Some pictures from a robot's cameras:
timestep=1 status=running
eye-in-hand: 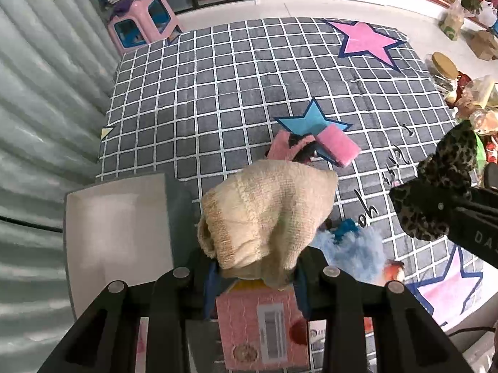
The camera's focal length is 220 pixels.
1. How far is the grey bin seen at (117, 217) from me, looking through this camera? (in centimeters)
~24.3 cm
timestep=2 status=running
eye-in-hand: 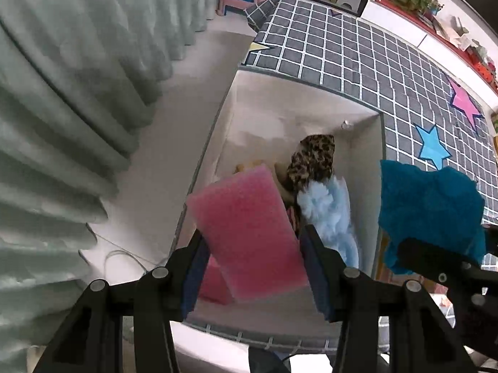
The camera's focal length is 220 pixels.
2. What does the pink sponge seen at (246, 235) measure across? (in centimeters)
~4.2 cm
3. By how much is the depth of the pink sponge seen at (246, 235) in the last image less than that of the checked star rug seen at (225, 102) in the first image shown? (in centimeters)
28.3 cm
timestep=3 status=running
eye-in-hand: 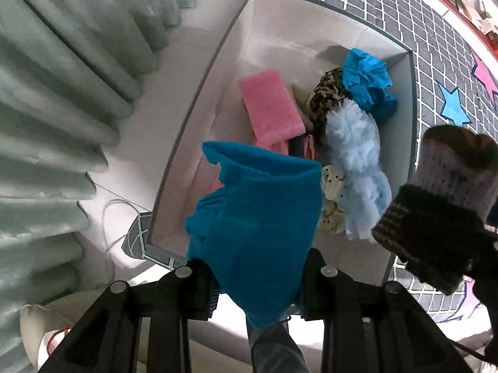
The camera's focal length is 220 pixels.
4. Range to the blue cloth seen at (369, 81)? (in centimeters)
~19.3 cm
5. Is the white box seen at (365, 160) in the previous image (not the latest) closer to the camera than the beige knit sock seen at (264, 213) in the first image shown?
no
